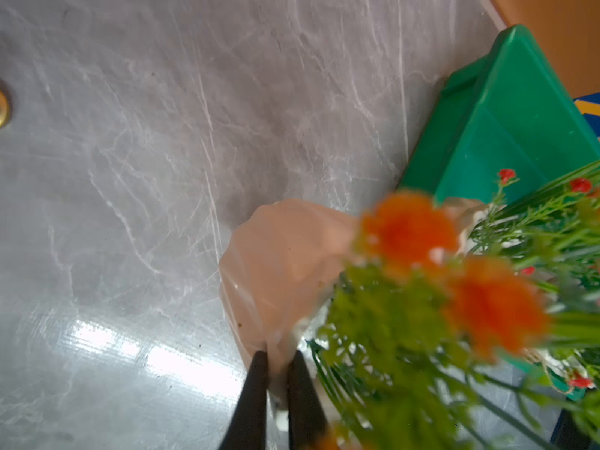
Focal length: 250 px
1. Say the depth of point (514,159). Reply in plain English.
Roughly 35.1 centimetres from the viewpoint.
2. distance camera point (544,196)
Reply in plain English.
Its depth is about 17.7 centimetres.
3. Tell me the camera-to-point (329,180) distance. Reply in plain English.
Around 24.4 centimetres.
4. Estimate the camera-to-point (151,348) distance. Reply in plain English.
The camera is 19.6 centimetres from point (151,348).
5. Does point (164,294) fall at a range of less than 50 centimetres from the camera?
yes
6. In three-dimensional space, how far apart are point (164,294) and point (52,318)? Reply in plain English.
roughly 7.4 centimetres
